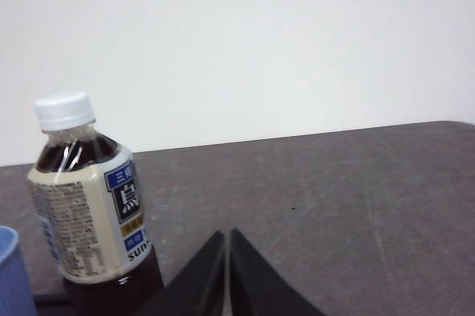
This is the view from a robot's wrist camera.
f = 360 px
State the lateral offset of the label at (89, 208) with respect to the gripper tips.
For the label at (89, 208): 7.8 centimeters left.
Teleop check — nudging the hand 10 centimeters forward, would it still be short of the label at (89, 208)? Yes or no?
No
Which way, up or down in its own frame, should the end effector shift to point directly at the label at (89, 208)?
Shift down.
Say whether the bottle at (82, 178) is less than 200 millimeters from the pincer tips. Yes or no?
Yes
